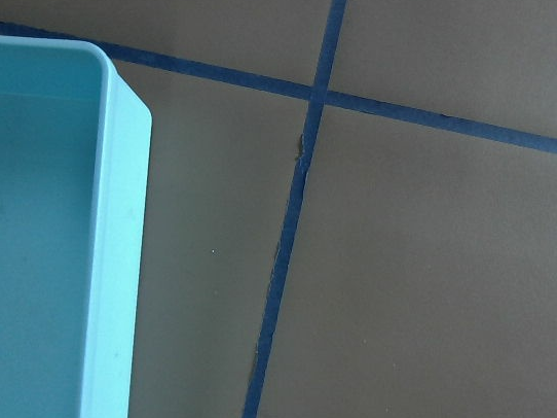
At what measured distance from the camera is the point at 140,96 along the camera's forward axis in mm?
333

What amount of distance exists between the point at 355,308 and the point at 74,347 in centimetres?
19.6

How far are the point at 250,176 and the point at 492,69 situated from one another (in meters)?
0.186

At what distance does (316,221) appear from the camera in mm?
332

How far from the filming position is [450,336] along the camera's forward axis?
332 mm

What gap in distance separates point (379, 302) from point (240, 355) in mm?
104

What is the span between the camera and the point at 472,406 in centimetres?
33.2

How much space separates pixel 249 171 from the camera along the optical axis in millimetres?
332

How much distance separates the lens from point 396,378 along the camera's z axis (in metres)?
0.333

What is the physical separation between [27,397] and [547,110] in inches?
16.29

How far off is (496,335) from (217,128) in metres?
0.244

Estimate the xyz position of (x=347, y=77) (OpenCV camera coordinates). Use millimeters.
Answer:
(48, -92, 329)

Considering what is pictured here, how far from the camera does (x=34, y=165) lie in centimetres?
33.2

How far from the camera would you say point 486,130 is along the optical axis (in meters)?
0.328

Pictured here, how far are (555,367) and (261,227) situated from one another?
9.08 inches

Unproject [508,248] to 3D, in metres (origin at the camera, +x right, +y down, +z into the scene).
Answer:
(0.162, 0.028, 0.329)

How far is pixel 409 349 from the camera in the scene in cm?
33.3

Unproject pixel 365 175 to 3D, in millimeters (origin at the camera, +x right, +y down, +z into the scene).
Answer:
(61, -23, 331)
